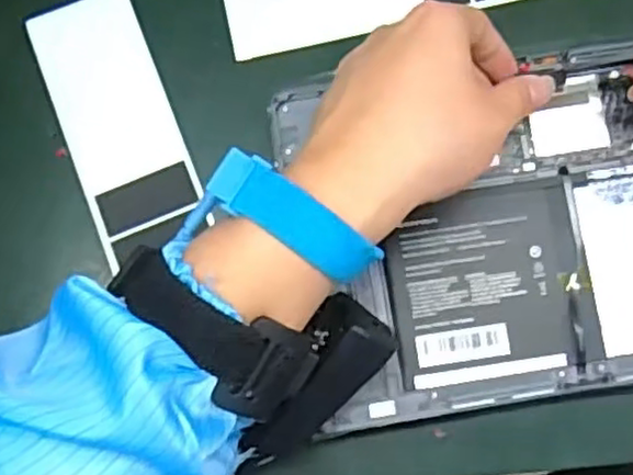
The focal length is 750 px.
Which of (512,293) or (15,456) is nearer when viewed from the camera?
(15,456)

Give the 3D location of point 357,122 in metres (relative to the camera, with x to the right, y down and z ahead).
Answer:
(0.016, -0.044, 0.282)

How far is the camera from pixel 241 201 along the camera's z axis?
27.7 cm

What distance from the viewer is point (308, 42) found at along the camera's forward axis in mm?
412

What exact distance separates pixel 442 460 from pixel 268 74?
0.731ft

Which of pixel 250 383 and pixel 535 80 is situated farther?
pixel 535 80

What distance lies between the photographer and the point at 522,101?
0.327 meters

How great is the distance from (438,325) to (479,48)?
13.2 cm

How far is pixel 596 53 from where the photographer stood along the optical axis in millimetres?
363

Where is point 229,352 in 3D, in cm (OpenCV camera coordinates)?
(-3.0, 4.0, 26.7)

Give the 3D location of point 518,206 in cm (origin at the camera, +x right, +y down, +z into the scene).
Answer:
(9.9, -1.5, 36.0)

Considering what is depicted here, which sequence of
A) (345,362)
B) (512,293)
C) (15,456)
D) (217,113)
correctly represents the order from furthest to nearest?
(217,113), (512,293), (345,362), (15,456)

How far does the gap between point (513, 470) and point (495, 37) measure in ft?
0.687

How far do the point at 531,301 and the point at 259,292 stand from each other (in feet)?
0.486

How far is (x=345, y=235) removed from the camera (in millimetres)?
268

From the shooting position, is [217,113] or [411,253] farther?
[217,113]

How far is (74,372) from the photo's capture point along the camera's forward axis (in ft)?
0.871

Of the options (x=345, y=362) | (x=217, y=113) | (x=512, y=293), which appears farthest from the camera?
(x=217, y=113)

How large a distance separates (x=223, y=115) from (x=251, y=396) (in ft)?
0.603

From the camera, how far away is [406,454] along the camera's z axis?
0.372 m

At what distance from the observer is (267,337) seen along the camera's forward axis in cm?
27.1

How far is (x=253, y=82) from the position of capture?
413mm

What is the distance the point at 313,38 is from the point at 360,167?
0.533 ft
